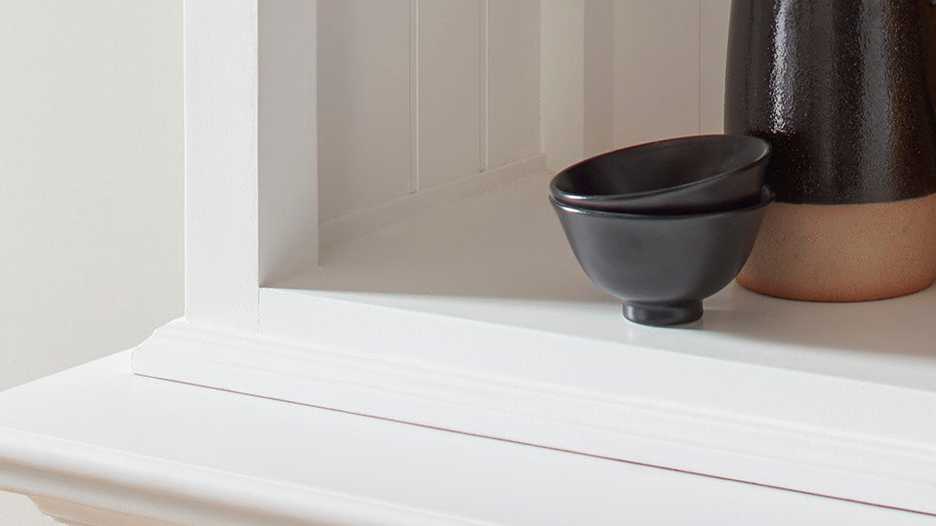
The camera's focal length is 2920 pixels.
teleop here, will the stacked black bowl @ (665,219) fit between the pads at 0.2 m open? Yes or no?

yes

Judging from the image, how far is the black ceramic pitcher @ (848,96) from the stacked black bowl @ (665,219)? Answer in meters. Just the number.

0.14

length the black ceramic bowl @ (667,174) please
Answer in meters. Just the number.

0.12

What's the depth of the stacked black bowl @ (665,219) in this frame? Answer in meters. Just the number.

1.51

